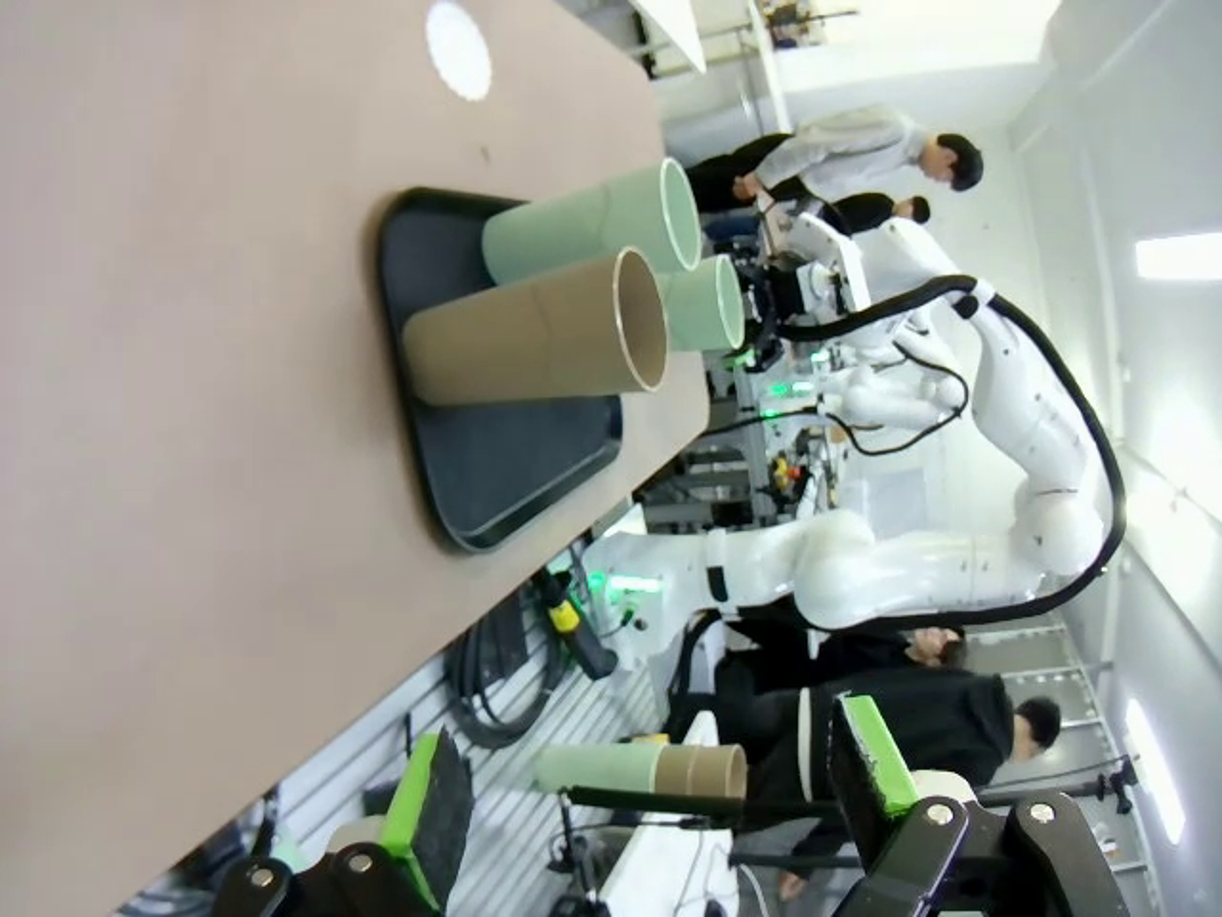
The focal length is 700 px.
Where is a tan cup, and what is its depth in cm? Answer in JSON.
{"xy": [579, 329], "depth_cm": 37.4}
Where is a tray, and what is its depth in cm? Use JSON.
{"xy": [493, 463], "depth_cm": 52.8}
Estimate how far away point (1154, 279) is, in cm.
264.1
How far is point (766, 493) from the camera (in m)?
2.360
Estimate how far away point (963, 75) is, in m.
3.335
